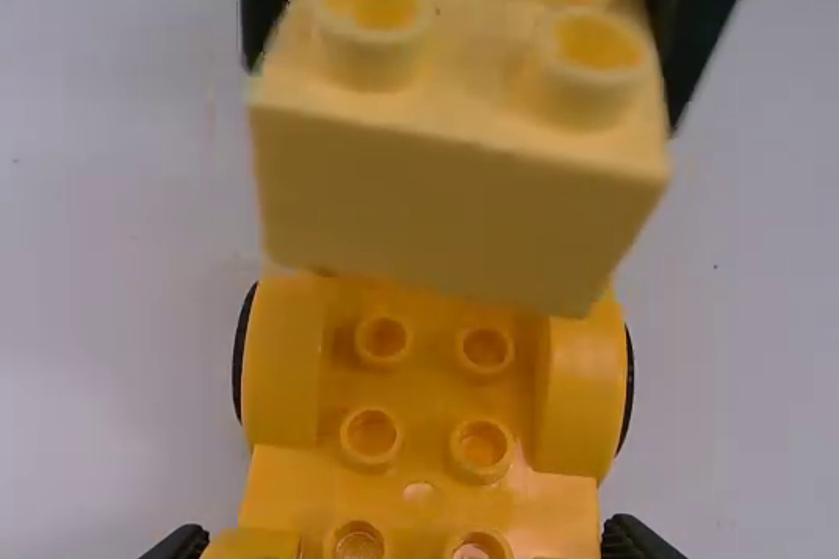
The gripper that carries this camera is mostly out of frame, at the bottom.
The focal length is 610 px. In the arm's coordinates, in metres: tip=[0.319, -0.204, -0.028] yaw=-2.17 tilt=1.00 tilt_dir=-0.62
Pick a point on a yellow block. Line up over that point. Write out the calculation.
Yellow block: pixel (459, 135)
Where the gripper would land: (404, 555)
Offset right in the image ~ 0.003 m
Offset up in the image ~ 0.018 m
Image right, in the arm's axes = (cos(yaw), sin(yaw)) = (cos(-2.17), sin(-2.17)) = (-0.564, -0.826)
Image up, in the arm's axes = (-sin(yaw), cos(yaw)) = (0.826, -0.564)
Move = offset right * image right + offset up * image up = 0.003 * (-0.564, -0.826) + 0.018 * (0.826, -0.564) = (0.013, -0.013) m
Goal = tip + move = (0.319, -0.204) + (0.013, -0.013) = (0.332, -0.217) m
Distance to move = sqrt(0.013**2 + (-0.013)**2) = 0.018 m
Already lined up (within 0.02 m)? 0.018 < 0.02, so yes
